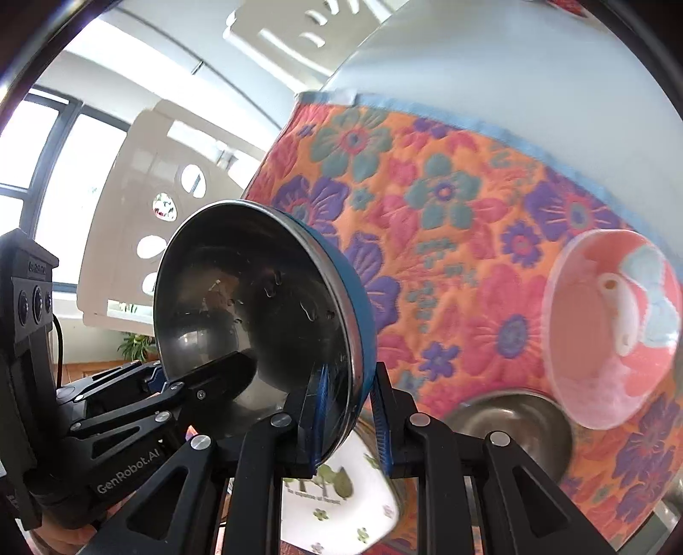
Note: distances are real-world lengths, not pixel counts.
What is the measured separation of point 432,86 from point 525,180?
0.532ft

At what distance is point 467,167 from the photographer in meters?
0.210

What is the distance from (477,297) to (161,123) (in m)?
0.457

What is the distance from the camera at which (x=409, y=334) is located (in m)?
0.220

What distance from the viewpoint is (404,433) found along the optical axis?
0.249 ft

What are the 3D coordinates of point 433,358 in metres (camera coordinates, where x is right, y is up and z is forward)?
(0.075, -0.047, 0.209)

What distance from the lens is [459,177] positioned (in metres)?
0.209

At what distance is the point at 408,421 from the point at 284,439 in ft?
0.132

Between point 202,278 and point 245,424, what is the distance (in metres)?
0.097

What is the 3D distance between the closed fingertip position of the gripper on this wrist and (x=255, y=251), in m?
0.086

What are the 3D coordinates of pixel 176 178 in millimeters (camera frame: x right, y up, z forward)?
(-259, 192, 314)

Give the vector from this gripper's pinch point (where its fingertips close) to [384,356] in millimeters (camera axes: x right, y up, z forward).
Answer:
(35, -11, 97)

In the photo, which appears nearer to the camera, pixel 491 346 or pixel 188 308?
pixel 188 308

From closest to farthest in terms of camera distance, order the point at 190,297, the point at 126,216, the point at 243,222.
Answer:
the point at 243,222 → the point at 190,297 → the point at 126,216

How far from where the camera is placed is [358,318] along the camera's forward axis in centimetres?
10.5

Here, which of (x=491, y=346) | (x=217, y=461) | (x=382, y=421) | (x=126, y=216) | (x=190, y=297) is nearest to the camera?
(x=217, y=461)

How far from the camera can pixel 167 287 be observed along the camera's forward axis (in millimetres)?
146

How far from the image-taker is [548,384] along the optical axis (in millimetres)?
165

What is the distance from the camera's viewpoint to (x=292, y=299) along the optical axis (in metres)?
0.159

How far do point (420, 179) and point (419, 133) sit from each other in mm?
62

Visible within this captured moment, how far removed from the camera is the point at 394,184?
237 millimetres

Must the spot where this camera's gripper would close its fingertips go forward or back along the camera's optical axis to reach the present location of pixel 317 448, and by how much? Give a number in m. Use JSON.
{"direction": "back", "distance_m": 0.054}

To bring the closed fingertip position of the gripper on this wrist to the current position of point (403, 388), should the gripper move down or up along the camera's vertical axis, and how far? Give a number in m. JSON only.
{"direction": "down", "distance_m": 0.039}

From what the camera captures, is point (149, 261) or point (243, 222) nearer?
point (243, 222)

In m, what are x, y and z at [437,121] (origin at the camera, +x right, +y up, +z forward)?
(0.101, 0.195, 0.222)

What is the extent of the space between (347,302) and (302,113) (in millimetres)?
314

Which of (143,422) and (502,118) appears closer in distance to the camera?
(143,422)
